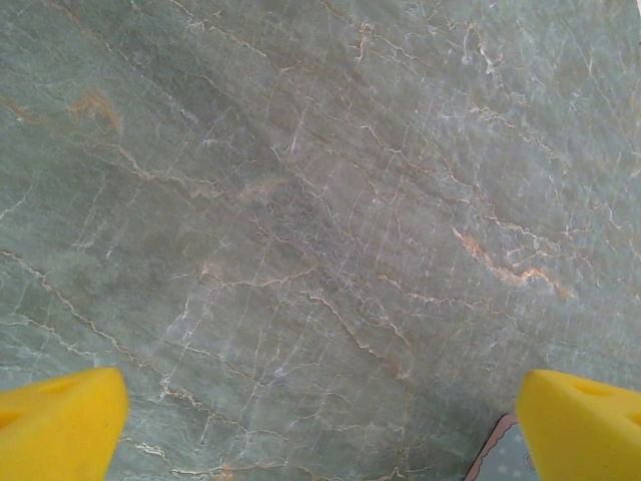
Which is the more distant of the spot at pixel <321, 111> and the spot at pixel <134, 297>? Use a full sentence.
Of the pair the spot at pixel <321, 111> and the spot at pixel <134, 297>, the one farther out is the spot at pixel <321, 111>.

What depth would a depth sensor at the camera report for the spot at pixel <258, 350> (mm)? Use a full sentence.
The distance from the camera to the spot at pixel <258, 350> is 202 millimeters.

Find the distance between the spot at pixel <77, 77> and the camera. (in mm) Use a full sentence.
The spot at pixel <77, 77> sits 150 millimeters from the camera.

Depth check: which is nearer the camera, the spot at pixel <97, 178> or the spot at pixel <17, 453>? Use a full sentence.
Looking at the spot at pixel <97, 178> and the spot at pixel <17, 453>, the camera sits closer to the spot at pixel <17, 453>.

